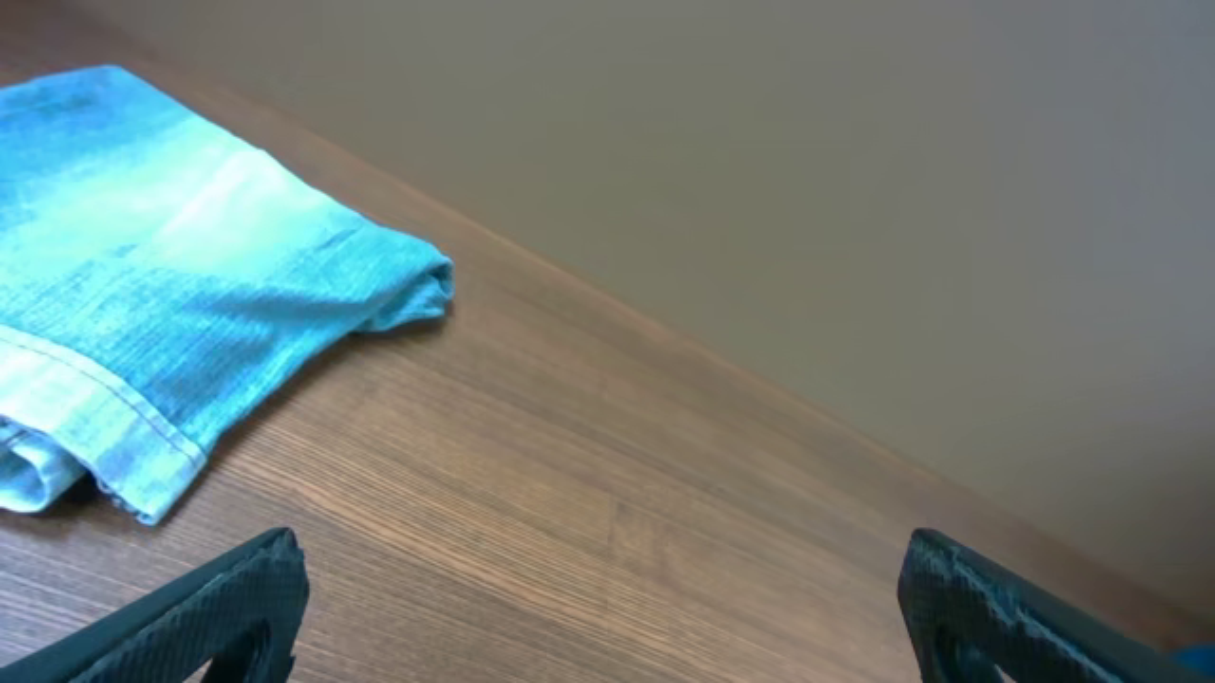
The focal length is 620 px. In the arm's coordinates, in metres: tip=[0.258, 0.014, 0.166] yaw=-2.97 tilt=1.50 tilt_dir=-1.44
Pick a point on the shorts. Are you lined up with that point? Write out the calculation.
Shorts: at (173, 285)
Going straight down, the gripper lands: below the image
Error right in the image ≈ -0.151 m
Error up in the image ≈ 0.184 m
Image right, in the arm's axes = (cos(yaw), sin(yaw)) = (cos(-2.97), sin(-2.97)) = (-0.985, -0.171)
Image up, in the arm's axes = (-sin(yaw), cos(yaw)) = (0.171, -0.985)
Move = error right × image right + error up × image up = -0.151 × (-0.985, -0.171) + 0.184 × (0.171, -0.985) = (0.180, -0.155) m
Goal = tip + move = (0.258, 0.014) + (0.180, -0.155) = (0.438, -0.141) m
Distance to move = √(0.180² + (-0.155)²) = 0.238 m
Lined up (within 0.02 m)? 0.238 ≥ 0.02, so no
